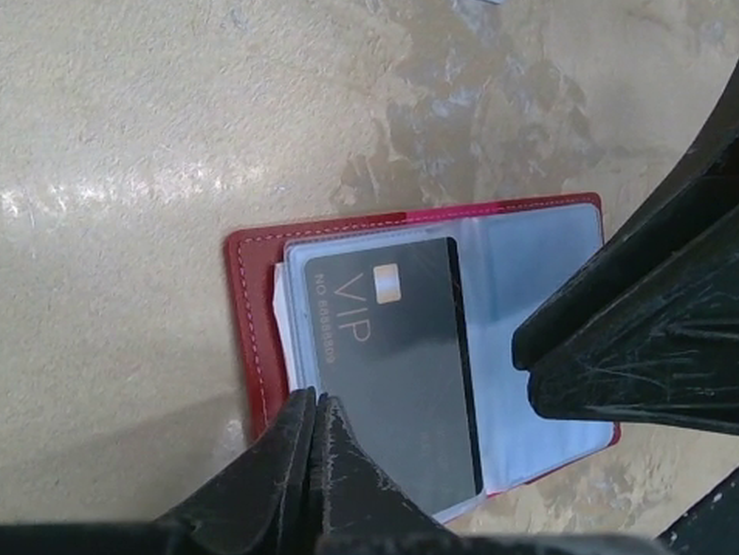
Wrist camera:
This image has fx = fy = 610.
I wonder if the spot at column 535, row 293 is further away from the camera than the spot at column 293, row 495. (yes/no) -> Yes
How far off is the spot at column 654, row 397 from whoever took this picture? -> Approximately 144 millimetres
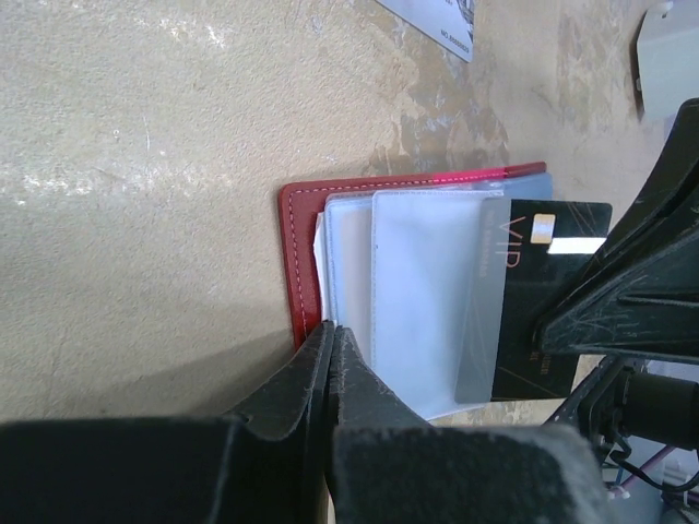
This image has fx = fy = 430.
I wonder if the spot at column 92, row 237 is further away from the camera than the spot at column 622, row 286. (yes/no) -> No
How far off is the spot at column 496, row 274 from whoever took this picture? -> Approximately 164 millimetres
